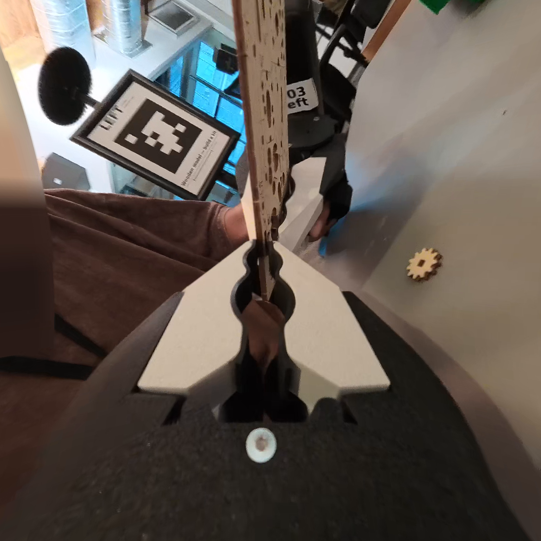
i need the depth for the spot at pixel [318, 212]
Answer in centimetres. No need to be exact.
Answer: 18cm.
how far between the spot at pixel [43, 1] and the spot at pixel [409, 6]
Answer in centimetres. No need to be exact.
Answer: 321cm.
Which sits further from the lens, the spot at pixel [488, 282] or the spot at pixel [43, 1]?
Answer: The spot at pixel [43, 1].
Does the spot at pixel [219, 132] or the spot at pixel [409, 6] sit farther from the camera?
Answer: The spot at pixel [219, 132].
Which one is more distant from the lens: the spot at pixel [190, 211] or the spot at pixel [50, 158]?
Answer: The spot at pixel [50, 158].
